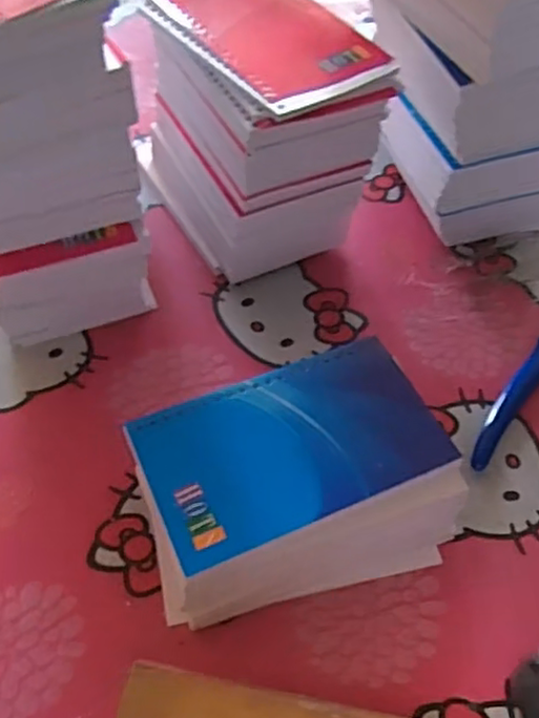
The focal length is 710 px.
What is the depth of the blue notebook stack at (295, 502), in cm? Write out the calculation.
Edges: (149, 521), (451, 441)
Real size ≈ 14.6 cm
Size in pixels = √((451 − 149)² + (521 − 441)²) = 312 px
Distance from the camera = focal length × real size ÷ size in pixels = 710 × 14.6 ÷ 312 = 33.2 cm
